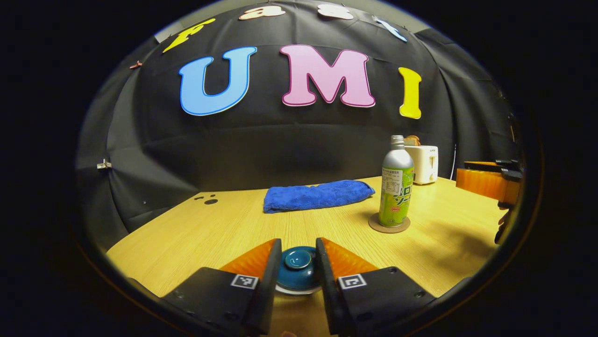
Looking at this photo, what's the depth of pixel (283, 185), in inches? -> Approximately 21.9 inches.
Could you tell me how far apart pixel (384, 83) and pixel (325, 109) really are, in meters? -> ~0.306 meters
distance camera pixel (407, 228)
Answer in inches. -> Depth: 7.8 inches.
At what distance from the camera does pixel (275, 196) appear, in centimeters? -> About 40.3 centimeters.
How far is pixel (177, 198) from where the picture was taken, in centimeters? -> Pixel (177, 198) sits about 51.4 centimeters away.
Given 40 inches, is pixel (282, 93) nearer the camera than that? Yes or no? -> yes
